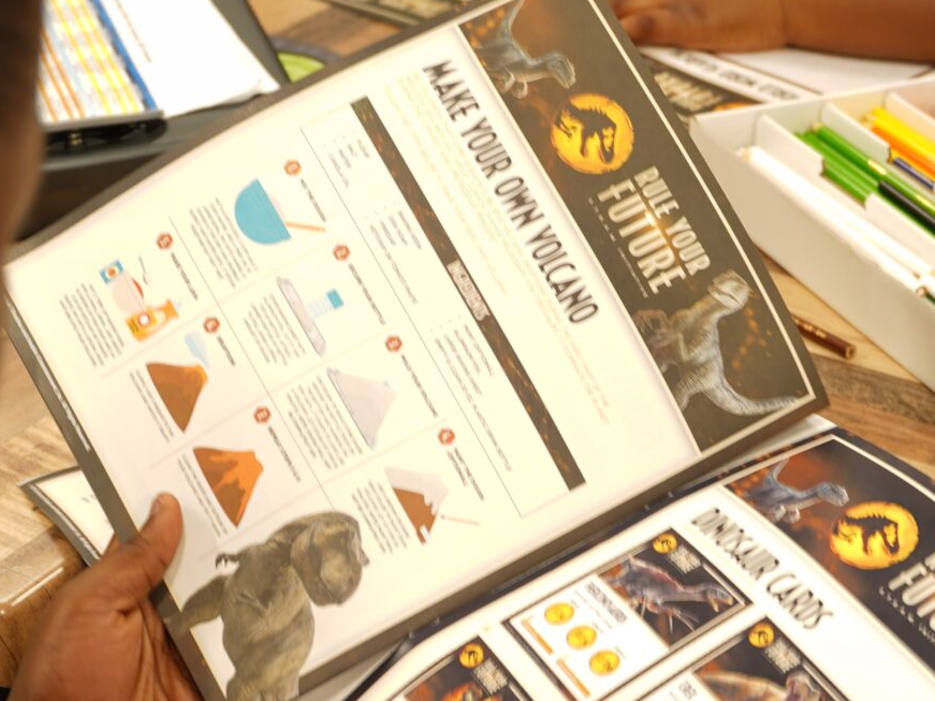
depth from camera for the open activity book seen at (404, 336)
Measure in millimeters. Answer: 804 millimeters
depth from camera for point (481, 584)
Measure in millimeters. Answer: 777 millimeters
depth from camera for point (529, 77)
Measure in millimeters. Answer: 836 millimeters
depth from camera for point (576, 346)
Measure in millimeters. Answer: 813 millimeters
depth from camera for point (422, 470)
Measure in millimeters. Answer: 792 millimeters
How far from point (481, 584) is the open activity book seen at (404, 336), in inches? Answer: 3.9 inches
